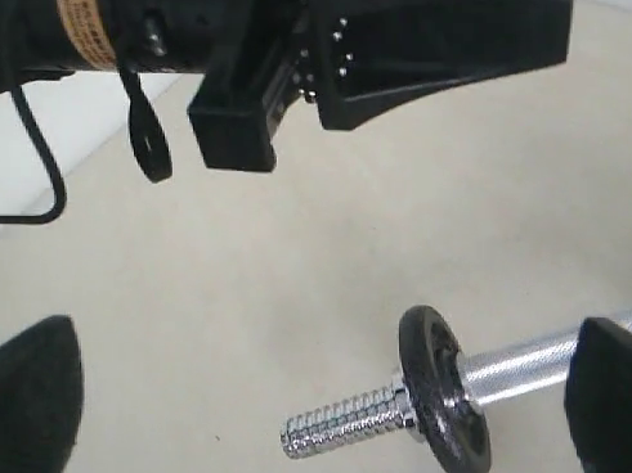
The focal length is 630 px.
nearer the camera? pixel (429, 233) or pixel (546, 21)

pixel (546, 21)

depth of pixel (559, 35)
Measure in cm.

16.8 cm

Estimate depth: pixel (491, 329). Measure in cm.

41.7 cm

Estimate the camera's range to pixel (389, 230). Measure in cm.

51.9 cm

